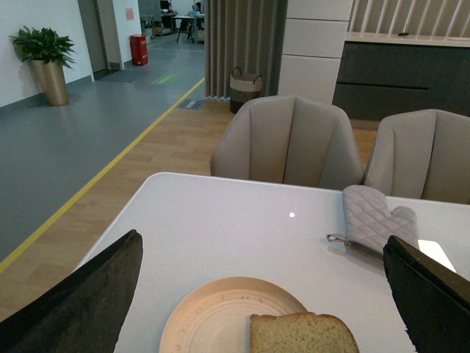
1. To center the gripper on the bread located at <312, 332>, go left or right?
right
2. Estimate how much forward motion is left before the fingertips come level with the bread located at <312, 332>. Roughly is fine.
16 cm
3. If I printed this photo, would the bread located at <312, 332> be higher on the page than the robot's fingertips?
no
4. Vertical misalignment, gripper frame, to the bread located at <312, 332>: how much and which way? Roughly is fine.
down by 30 cm
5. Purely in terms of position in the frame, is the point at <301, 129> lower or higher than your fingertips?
higher
